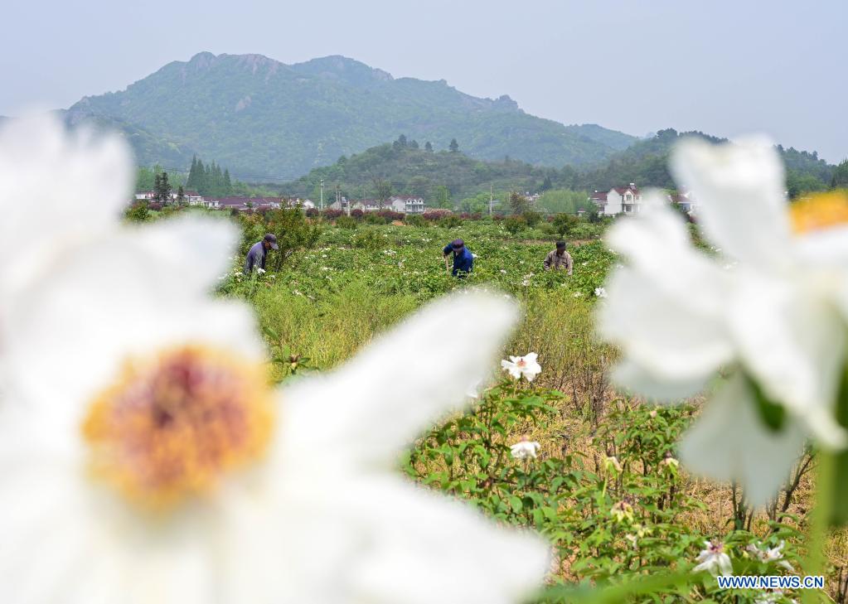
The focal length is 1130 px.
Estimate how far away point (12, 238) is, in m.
0.244
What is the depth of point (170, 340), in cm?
27.0
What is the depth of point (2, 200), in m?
0.242
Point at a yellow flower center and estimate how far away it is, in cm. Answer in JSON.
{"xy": [179, 425], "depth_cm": 25.0}
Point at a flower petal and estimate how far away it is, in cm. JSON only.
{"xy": [399, 380], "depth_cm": 24.8}
